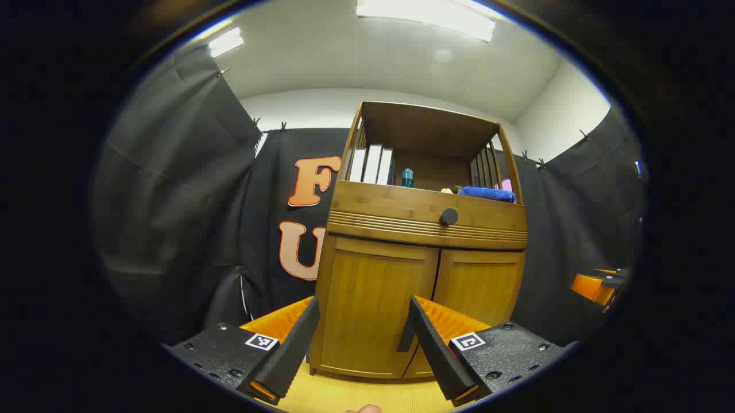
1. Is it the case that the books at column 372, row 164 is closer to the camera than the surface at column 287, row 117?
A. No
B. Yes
B
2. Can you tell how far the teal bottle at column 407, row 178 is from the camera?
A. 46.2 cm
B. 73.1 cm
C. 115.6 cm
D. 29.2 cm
B
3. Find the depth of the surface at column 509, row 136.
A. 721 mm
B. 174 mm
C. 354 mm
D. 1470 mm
D
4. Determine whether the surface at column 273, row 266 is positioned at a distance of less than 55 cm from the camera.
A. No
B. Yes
A
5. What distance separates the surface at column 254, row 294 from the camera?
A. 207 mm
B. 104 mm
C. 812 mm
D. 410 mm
C
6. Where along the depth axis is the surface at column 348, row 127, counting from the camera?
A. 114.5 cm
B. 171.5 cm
A
